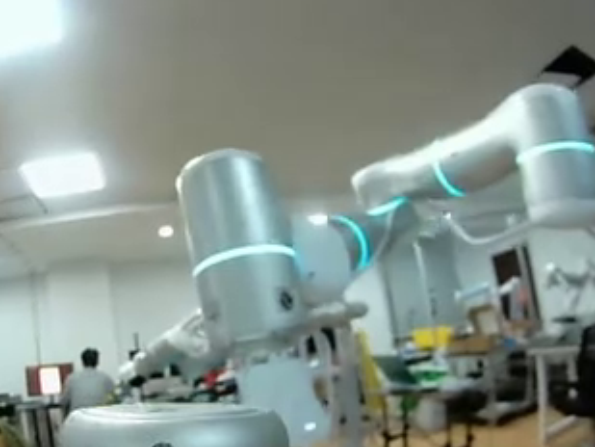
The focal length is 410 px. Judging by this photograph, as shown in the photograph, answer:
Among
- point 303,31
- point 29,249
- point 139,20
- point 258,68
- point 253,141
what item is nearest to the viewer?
point 139,20

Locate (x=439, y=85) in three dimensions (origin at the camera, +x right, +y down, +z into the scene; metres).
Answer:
(1.098, -1.052, 2.811)

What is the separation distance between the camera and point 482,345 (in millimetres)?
3756

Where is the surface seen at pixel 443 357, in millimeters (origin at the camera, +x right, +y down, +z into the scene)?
(1703, 1361, 4216)

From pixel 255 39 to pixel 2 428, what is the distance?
11.129ft

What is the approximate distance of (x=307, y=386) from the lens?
1.117 ft

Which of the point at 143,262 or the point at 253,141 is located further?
the point at 143,262

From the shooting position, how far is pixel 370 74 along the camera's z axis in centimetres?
262.6

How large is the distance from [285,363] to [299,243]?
127mm

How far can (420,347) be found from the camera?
459.6 centimetres

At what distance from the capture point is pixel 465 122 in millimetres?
3370

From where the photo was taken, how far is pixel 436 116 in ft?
10.62

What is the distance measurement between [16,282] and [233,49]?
12.876 ft

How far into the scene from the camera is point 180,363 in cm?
141.8

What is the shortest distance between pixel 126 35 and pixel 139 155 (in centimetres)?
131.0

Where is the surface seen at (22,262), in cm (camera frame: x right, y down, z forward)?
(-322.3, 34.1, 403.7)

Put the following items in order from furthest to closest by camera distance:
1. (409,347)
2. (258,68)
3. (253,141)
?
(409,347) > (253,141) > (258,68)

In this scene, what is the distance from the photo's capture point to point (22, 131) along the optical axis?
2193 millimetres

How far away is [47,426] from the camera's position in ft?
11.45

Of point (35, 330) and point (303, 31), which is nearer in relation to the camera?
point (303, 31)

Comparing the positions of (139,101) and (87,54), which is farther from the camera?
(139,101)

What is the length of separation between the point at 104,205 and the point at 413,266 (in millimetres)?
3549

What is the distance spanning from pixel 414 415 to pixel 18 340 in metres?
4.58
